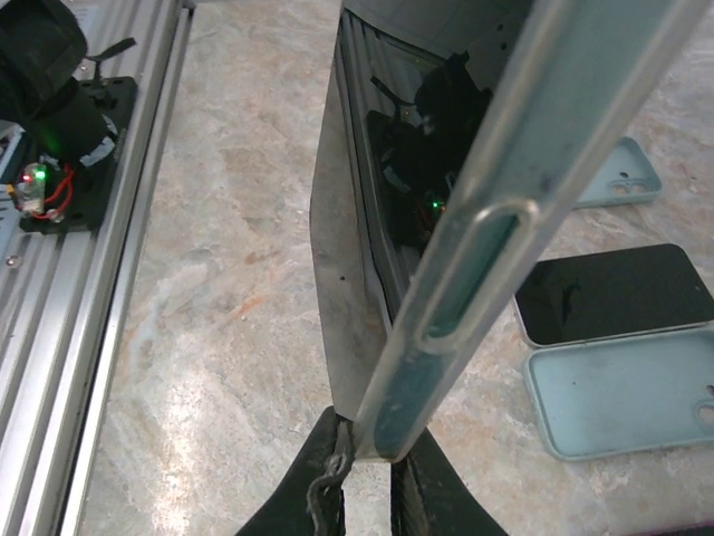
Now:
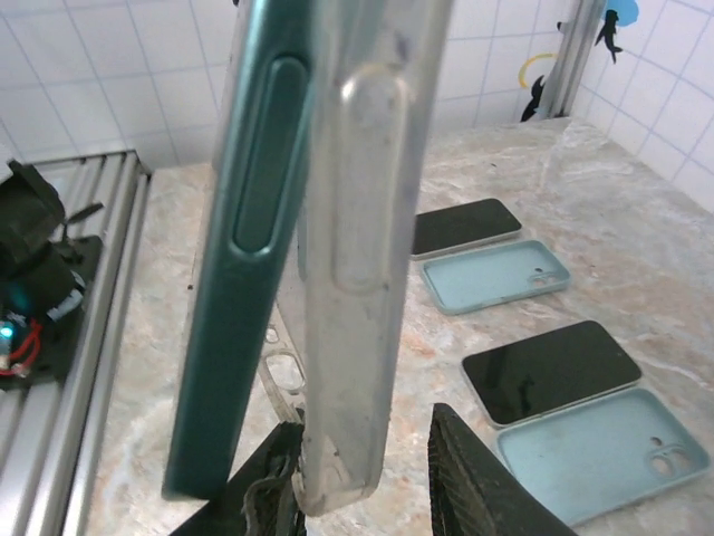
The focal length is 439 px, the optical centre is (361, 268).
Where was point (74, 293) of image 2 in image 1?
[106, 140]
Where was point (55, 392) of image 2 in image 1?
[88, 241]
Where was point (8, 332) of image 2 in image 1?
[42, 174]
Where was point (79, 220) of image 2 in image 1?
[113, 57]
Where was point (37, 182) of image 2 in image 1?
[54, 4]
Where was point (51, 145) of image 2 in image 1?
out of view
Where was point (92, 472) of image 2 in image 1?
[121, 324]
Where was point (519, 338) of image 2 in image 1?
[580, 253]
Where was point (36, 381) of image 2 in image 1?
[70, 228]
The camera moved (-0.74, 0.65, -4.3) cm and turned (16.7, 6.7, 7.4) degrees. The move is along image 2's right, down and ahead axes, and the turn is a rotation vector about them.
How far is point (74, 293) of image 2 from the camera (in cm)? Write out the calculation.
Match in image 1: (106, 140)
Lens distortion: small
Without the rotation = (106, 140) rotated by (-16.7, -6.7, -7.4) degrees = (35, 305)
Parallax in x = 35 - 74 = -39 px
Pixels from centre = 35 - 361 = -326 px
Depth = (focal length · move right - pixels from centre · move ahead) / parallax = (439 · (-0.74) - (-326) · (-4.3)) / (-39) = (-324.86 - 1401.8) / (-39) = -1726.66 / (-39) = 44.3 cm
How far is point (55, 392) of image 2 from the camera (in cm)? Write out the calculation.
Match in image 1: (88, 241)
Lens distortion: small
Without the rotation = (88, 241) rotated by (-16.7, -6.7, -7.4) degrees = (5, 418)
Parallax in x = 5 - 55 = -50 px
Pixels from centre = 5 - 361 = -356 px
Depth = (focal length · move right - pixels from centre · move ahead) / parallax = (439 · (-0.74) - (-356) · (-4.3)) / (-50) = (-324.86 - 1530.8) / (-50) = -1855.66 / (-50) = 37.1 cm
